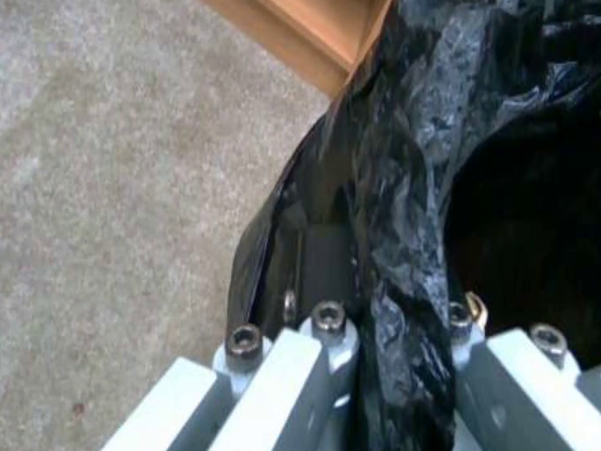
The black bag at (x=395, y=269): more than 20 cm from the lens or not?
No
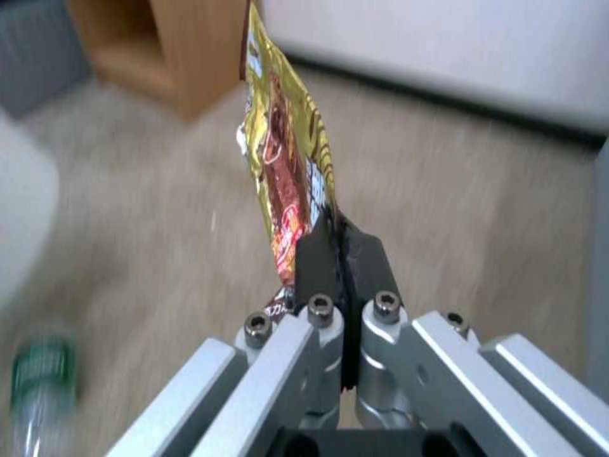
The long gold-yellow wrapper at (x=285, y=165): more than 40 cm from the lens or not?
No
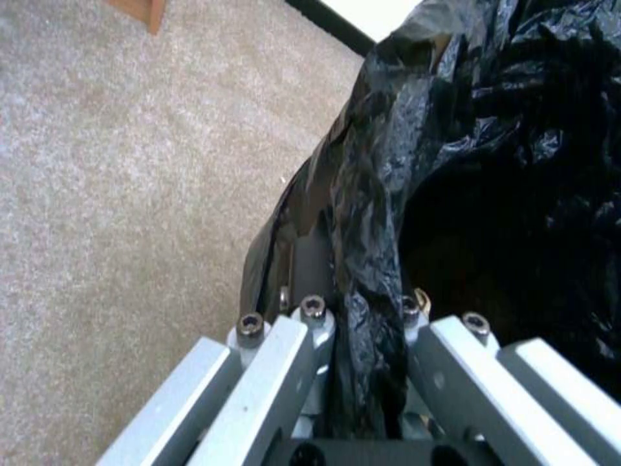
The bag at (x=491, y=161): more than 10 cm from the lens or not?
Yes
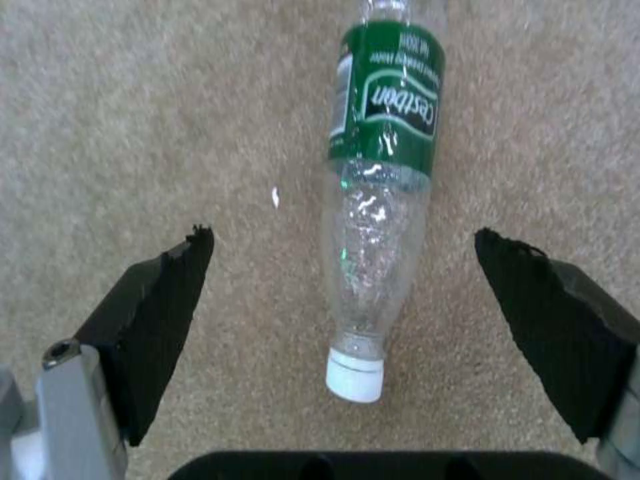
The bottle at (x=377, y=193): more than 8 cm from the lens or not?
Yes
